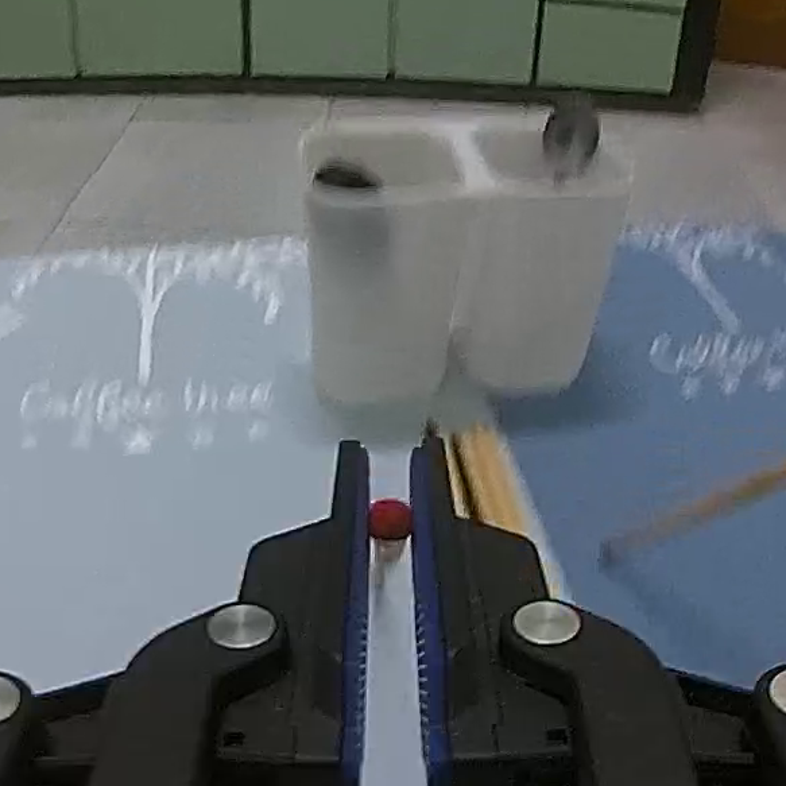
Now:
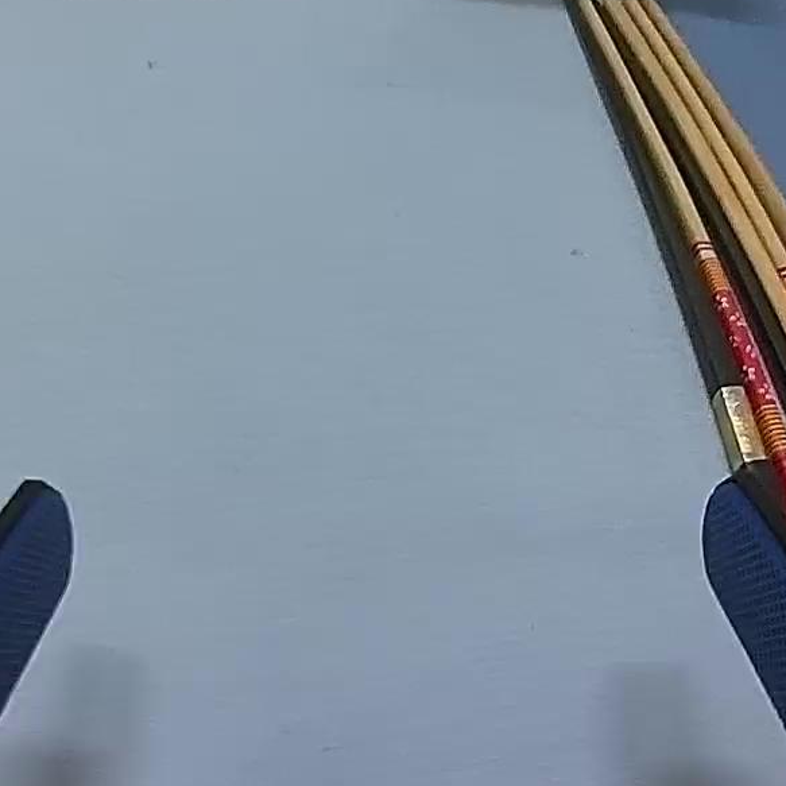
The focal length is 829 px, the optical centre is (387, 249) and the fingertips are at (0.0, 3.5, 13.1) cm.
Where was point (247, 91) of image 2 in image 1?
[168, 563]
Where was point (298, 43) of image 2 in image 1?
[203, 509]
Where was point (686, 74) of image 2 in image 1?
[517, 524]
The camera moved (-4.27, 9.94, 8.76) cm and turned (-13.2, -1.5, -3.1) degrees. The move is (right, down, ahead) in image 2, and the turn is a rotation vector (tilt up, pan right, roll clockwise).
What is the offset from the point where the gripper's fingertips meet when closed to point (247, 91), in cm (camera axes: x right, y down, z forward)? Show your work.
Match in image 1: (168, 563)
Lens distortion: too large to triangulate
Depth ≈ 25.5 cm
Right of the camera ≈ -4.4 cm
Down from the camera ≈ -5.0 cm
Offset = (right, down, depth) - fingertips = (-4.4, -5.0, 25.5) - (0.0, 3.5, 13.1) = (-4.4, -8.5, 12.4) cm
Would the fingertips close on that exact spot? no
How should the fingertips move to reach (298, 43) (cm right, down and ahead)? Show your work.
Match in image 1: (203, 509)
Lens distortion: too large to triangulate
Depth ≈ 27.5 cm
Right of the camera ≈ -3.0 cm
Down from the camera ≈ -7.0 cm
Offset = (right, down, depth) - fingertips = (-3.0, -7.0, 27.5) - (0.0, 3.5, 13.1) = (-3.0, -10.5, 14.4) cm
Would the fingertips close on that exact spot? no
